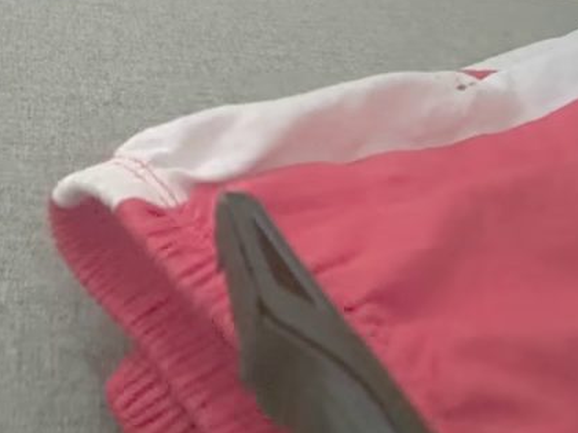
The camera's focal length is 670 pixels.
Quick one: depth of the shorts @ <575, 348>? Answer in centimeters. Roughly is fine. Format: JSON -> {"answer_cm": 13}
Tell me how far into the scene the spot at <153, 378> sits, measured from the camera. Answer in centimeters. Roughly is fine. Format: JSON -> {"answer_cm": 13}
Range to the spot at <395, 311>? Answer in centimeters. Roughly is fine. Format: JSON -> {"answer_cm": 13}
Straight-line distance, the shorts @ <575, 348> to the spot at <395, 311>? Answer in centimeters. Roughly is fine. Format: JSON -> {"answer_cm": 3}
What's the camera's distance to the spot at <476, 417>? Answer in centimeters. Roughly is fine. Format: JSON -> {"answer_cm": 12}
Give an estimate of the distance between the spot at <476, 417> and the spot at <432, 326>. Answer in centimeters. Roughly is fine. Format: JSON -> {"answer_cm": 2}
